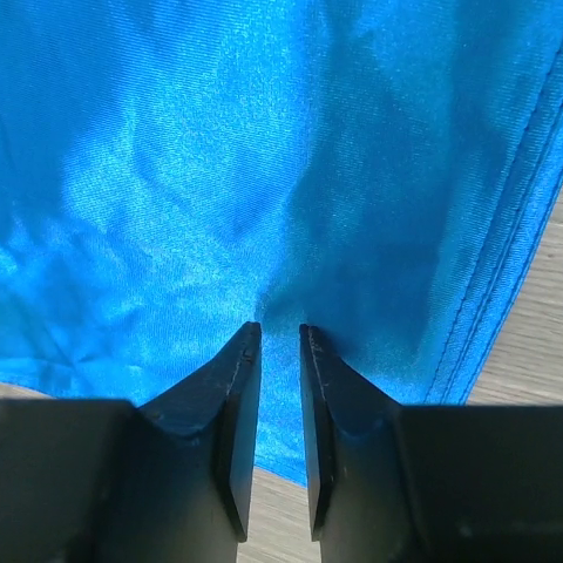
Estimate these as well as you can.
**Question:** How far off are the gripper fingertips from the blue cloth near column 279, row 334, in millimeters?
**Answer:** approx. 6 millimeters

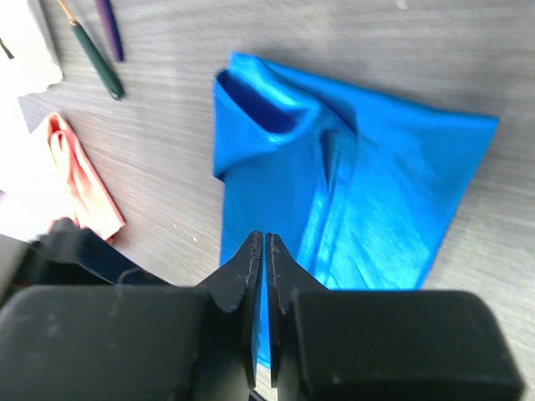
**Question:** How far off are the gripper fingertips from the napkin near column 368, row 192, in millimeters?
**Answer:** approx. 69 millimeters

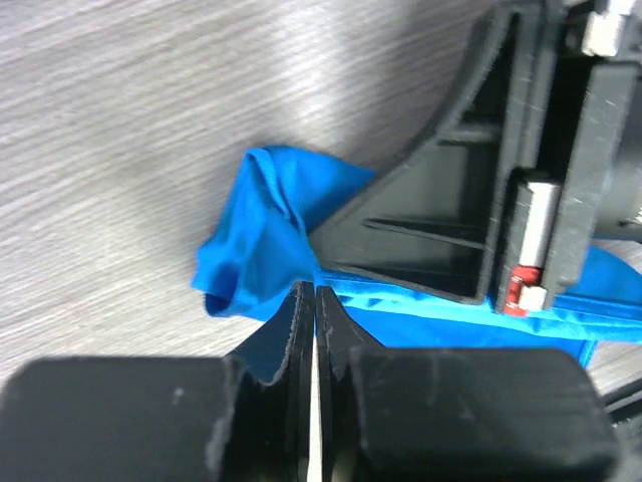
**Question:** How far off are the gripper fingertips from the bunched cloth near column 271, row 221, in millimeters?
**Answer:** approx. 37 millimeters

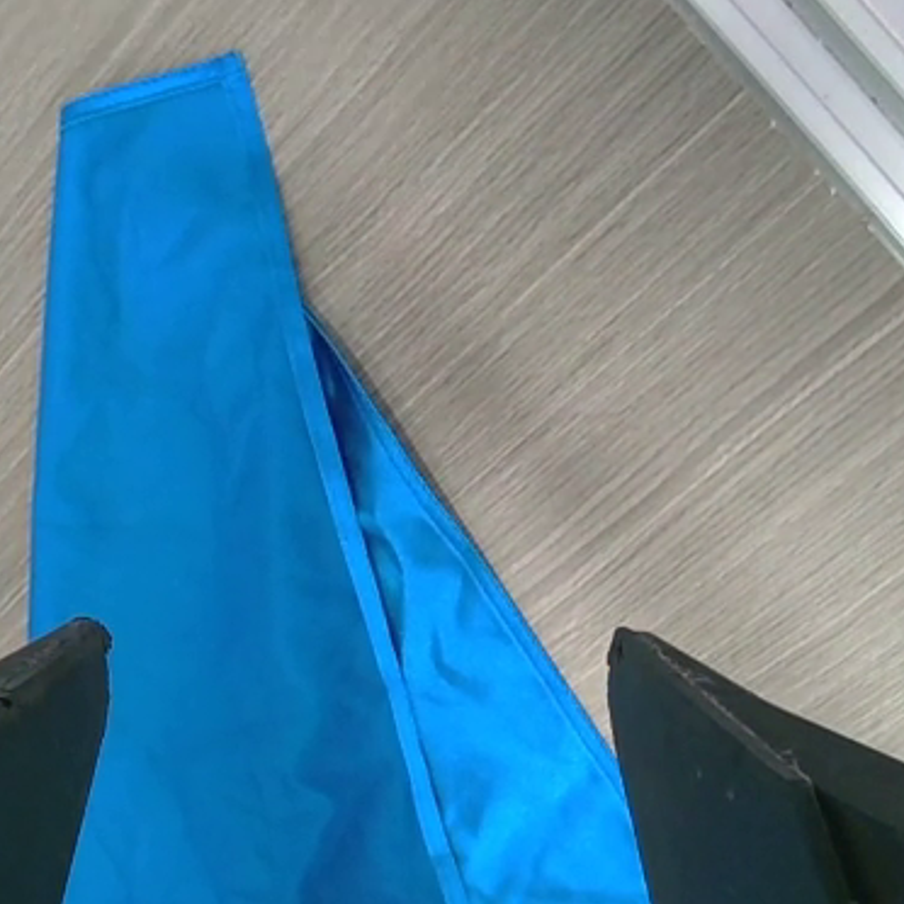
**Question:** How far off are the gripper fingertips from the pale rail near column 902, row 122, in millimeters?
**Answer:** approx. 287 millimeters

